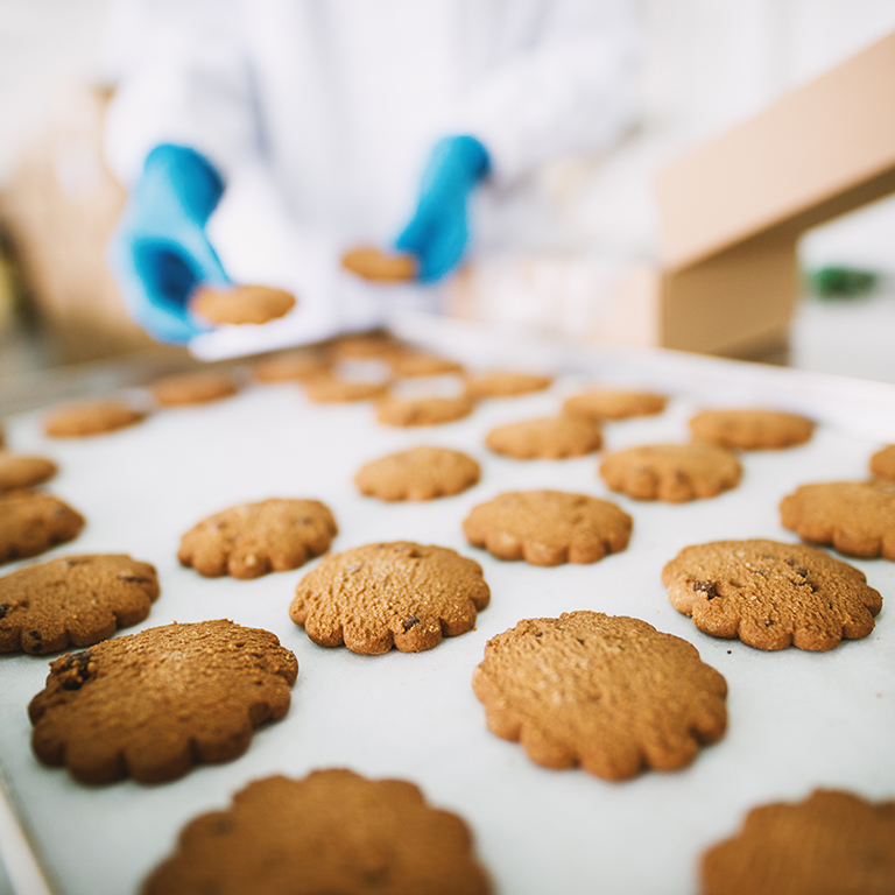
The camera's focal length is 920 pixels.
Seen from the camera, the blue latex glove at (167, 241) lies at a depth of 69.2 cm.
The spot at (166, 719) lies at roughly 33.8 cm from the camera.
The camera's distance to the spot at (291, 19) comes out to 72.3 cm.
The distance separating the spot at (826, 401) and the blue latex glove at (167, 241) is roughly 47.7 cm.
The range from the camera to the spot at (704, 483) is 47.4 cm.
